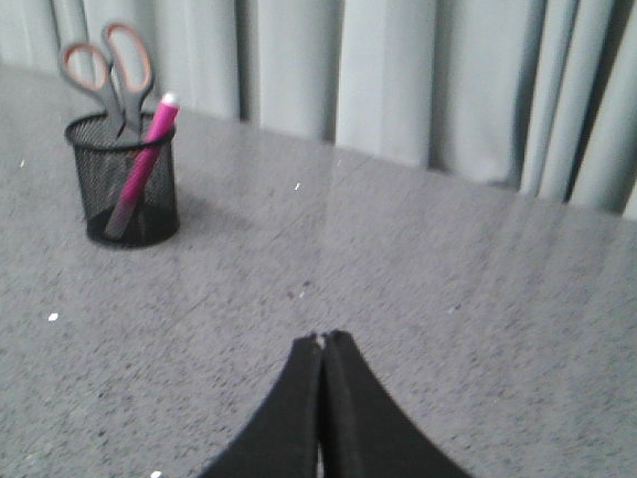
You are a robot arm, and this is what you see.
Query: How far from the camera would you say point [527, 144] is (inches)? Don't use digits.
Result: twenty-five inches
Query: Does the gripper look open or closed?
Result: It looks closed
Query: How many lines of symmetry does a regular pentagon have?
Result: A regular pentagon has five lines of symmetry.
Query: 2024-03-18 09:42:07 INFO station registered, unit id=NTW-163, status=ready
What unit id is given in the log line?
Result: The unit id is NTW-163.
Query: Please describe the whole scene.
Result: A black mesh cup holding scissors and a pink pen or marker stands on a grey speckled surface. Pale vertical folds or panels line the background, and a dark pointed gripper reaches in from the bottom edge. The rest of the surface is mostly clear.
Query: Checking: how far is the bin at [126, 186] from my camera right now (inches)? Don't use digits.
Result: eighteen inches
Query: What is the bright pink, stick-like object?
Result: A pen or marker
